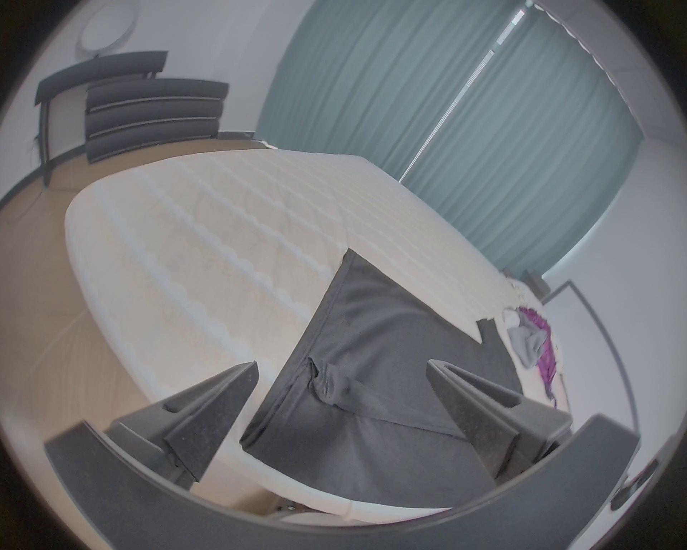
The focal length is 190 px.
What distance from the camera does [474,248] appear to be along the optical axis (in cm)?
112.0

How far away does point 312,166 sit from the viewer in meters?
0.565

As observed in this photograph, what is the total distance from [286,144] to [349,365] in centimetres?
220.9

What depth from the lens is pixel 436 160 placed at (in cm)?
126.8

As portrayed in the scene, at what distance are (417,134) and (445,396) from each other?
1758 mm

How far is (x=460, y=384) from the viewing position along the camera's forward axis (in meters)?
0.061

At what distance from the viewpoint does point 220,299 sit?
166mm

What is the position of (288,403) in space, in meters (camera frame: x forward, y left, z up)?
(0.134, 0.046, -0.109)

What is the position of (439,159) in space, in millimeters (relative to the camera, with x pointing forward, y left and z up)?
(1255, -790, 943)

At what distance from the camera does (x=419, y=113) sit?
1.131 m

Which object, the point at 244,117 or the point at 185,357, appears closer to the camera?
the point at 185,357

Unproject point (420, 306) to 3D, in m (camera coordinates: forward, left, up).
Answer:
(0.323, -0.142, -0.058)

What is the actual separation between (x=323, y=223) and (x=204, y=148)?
1.866m

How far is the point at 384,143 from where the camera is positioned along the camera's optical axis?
4.445 ft

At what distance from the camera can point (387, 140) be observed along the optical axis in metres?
1.337

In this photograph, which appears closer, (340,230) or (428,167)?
(340,230)

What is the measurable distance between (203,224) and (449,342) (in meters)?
0.440

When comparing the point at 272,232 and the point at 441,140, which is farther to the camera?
the point at 441,140

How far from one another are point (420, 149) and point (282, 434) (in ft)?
5.827

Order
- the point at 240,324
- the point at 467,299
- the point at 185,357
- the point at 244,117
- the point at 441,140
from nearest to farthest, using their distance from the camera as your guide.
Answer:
the point at 185,357, the point at 240,324, the point at 467,299, the point at 441,140, the point at 244,117

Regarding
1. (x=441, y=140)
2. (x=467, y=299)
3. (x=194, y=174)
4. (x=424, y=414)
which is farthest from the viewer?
(x=441, y=140)

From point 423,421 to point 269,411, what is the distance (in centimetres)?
17.6

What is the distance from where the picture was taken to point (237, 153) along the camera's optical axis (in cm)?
39.0
